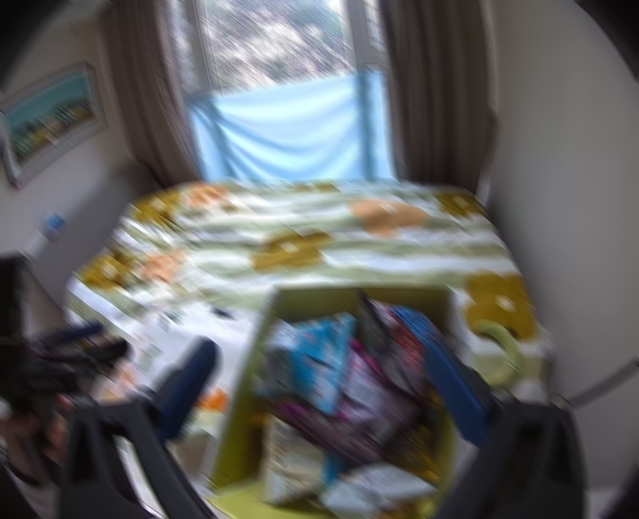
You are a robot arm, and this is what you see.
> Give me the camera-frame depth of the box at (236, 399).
0.238 metres.
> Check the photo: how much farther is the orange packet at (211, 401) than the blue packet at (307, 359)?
0.105 metres.
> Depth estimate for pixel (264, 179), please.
1.503 metres.
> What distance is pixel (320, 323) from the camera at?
0.272 metres.
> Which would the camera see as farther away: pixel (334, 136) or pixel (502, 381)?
Pixel (334, 136).
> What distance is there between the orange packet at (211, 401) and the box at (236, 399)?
0.154 metres.
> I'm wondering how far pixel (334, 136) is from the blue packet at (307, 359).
1.351 metres.
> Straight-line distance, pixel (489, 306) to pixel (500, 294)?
0.068 metres.
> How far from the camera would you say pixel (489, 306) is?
0.567 metres.
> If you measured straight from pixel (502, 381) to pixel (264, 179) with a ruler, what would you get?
1.594 metres.
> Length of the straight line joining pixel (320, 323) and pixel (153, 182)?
1.724 metres.
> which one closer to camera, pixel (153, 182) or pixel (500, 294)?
Pixel (500, 294).
